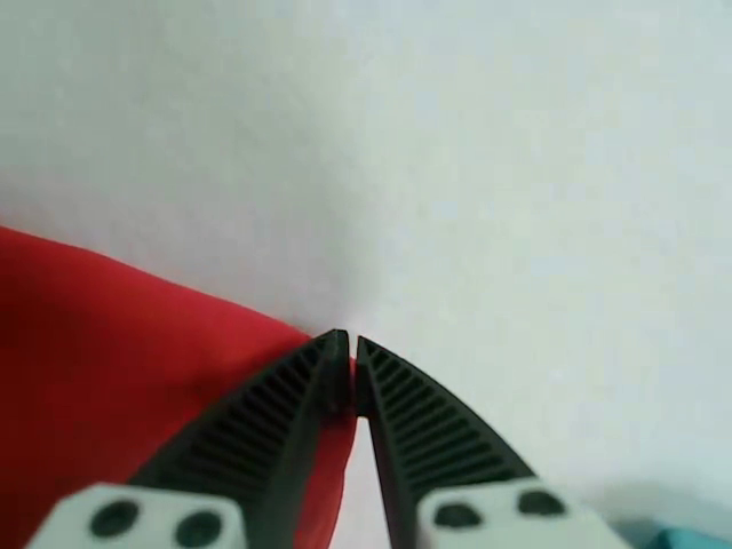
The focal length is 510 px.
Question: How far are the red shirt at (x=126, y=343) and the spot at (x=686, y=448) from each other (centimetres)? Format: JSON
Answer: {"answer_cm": 15.7}

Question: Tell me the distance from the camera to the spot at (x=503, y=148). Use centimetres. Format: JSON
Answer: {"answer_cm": 13.2}

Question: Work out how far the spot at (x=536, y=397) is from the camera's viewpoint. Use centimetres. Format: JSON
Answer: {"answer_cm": 14.3}

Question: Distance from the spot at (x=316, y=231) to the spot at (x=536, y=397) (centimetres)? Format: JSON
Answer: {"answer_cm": 7.6}

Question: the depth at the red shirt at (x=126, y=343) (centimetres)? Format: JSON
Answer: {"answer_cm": 13.1}

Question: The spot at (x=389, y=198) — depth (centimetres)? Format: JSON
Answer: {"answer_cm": 13.3}

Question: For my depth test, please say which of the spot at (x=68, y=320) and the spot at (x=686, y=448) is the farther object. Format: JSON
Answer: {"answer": "spot at (x=686, y=448)"}

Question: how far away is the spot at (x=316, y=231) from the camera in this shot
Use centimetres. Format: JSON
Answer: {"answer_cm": 13.3}

